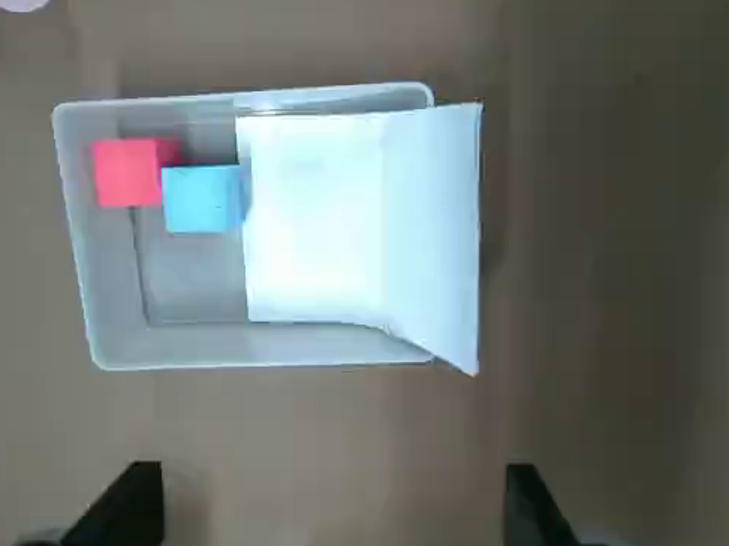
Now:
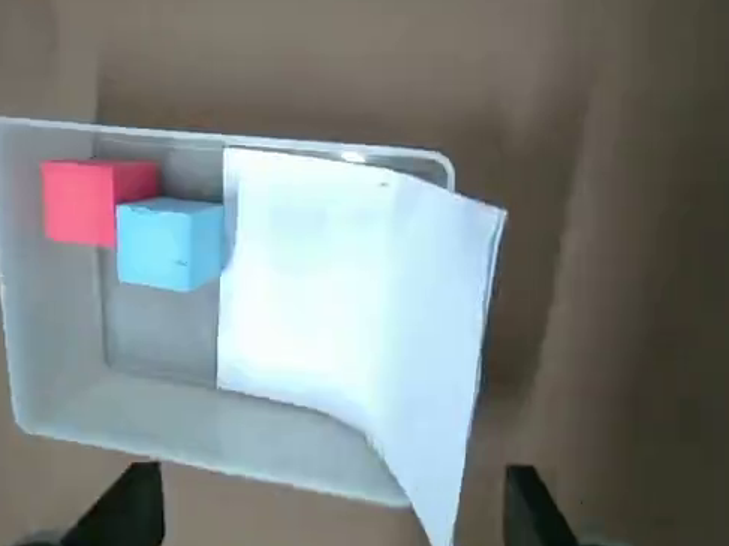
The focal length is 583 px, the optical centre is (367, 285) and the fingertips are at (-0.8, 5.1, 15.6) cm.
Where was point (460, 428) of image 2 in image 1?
[470, 283]
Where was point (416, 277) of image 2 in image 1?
[412, 181]
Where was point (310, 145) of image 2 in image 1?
[310, 94]
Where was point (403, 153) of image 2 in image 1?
[388, 88]
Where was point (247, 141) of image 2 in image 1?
[256, 101]
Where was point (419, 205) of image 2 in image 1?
[405, 126]
